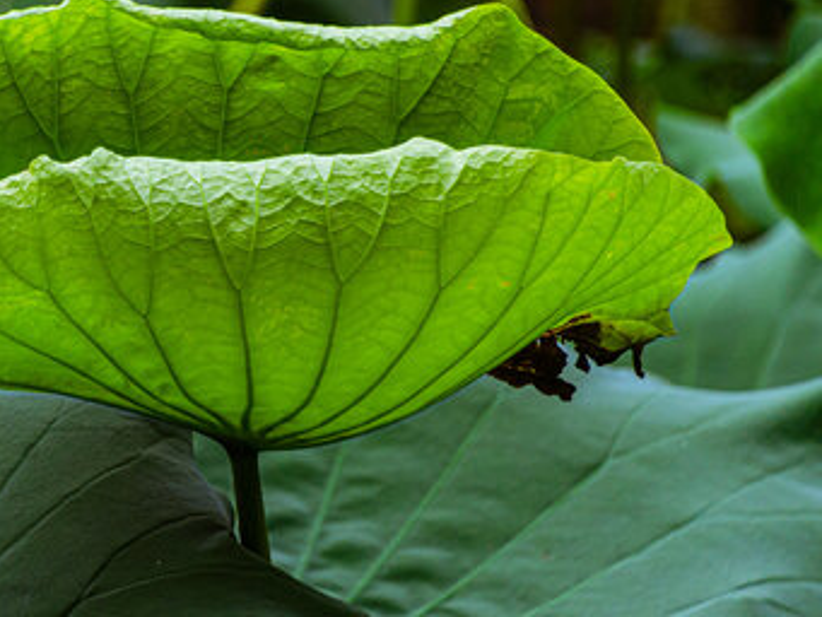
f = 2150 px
Prompt: Report the longest visible dimension of the dried plant debris. (Unit: centimeters)
Response: around 5.8 cm

Prompt: I'm wondering whether the dried plant debris is less wide than 4.1 cm.
Response: yes

